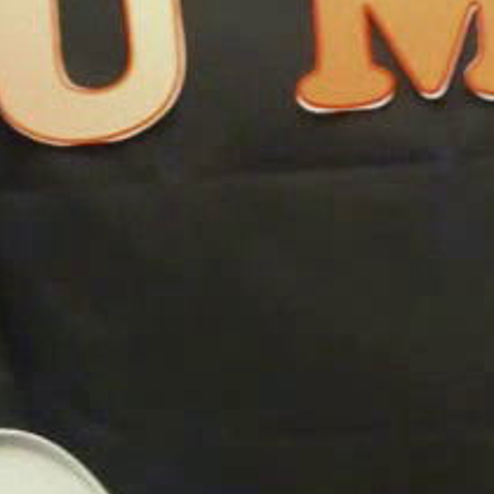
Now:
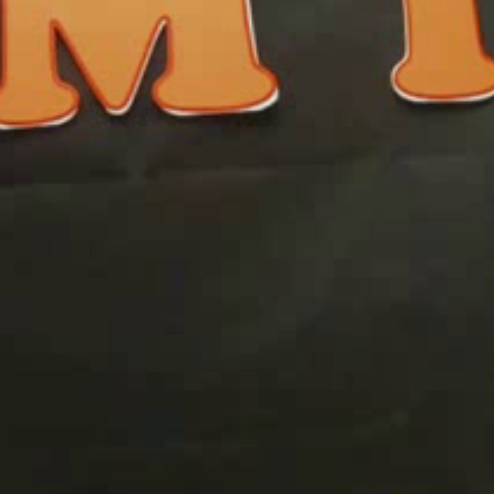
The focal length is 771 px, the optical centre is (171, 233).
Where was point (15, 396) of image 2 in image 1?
[322, 384]
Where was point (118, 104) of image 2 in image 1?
[433, 88]
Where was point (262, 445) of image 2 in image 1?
out of view
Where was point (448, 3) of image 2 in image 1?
out of view
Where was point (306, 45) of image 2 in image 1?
out of view
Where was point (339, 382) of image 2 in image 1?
out of view
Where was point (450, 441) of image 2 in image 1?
out of view
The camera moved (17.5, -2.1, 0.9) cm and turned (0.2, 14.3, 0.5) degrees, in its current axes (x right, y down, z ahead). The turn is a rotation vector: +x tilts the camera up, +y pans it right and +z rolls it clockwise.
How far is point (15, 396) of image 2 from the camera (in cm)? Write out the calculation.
In image 1: (322, 384)
Lens distortion: too large to triangulate
Depth by eye ≈ 108.3 cm
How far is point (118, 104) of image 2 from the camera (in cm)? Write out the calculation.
In image 1: (433, 88)
Lens distortion: too large to triangulate
Depth by eye ≈ 105.1 cm
